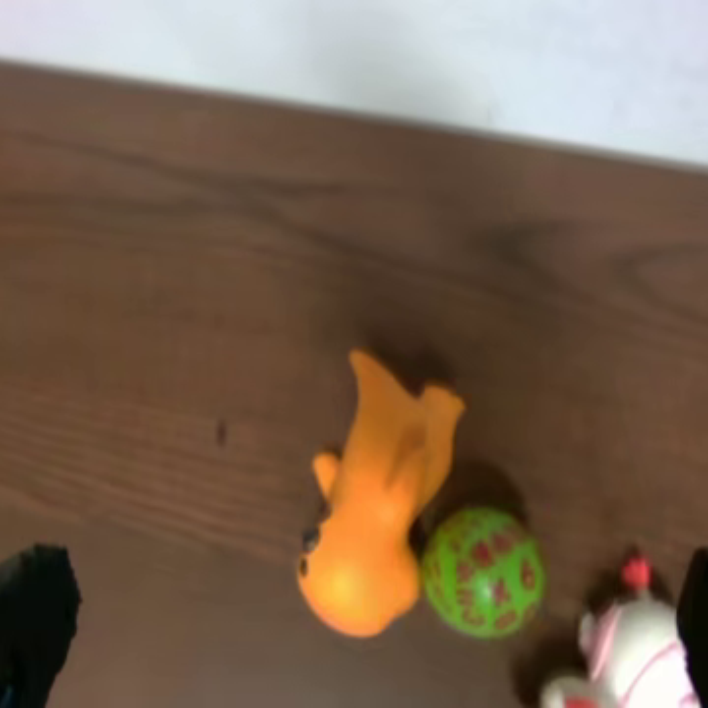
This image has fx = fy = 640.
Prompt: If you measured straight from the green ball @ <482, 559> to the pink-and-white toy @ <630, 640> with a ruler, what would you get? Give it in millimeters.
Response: Straight line: 87 mm.

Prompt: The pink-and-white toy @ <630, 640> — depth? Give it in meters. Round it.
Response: Looks like 0.33 m.

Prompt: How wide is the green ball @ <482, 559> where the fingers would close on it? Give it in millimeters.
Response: 63 mm or so.

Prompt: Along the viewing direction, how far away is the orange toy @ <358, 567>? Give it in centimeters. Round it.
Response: The depth is 33 cm.

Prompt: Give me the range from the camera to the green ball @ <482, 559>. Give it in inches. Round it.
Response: I'd say 13 in.

